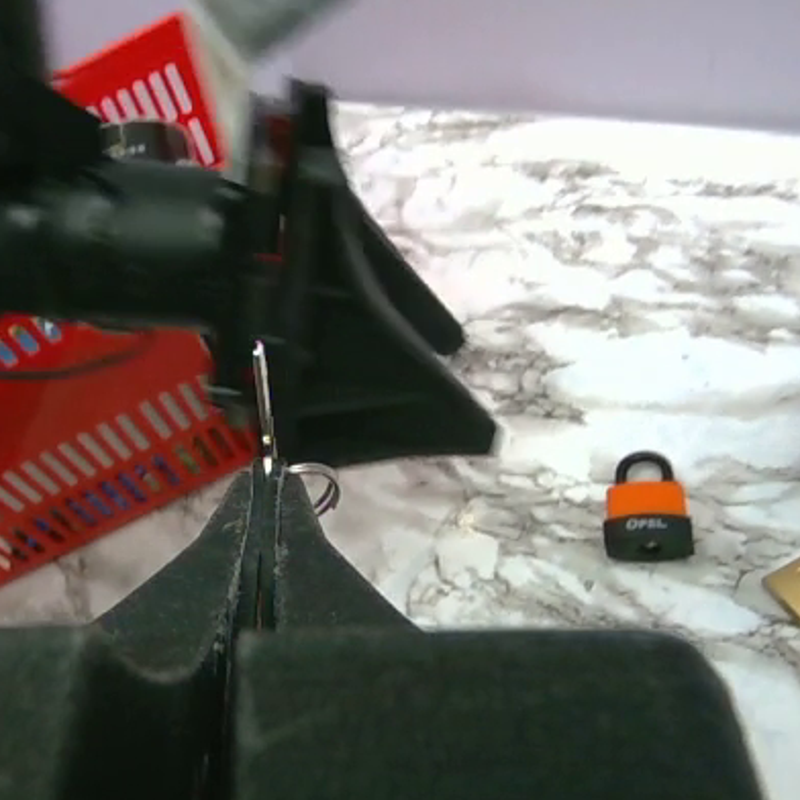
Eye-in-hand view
distance from camera to the orange padlock seen at (650, 527)?
Options: 0.117 m | 0.433 m | 0.225 m
Answer: 0.433 m
The orange padlock seen at (650, 527) — how wide is it in reality?
Options: 0.062 m | 0.041 m
Answer: 0.041 m
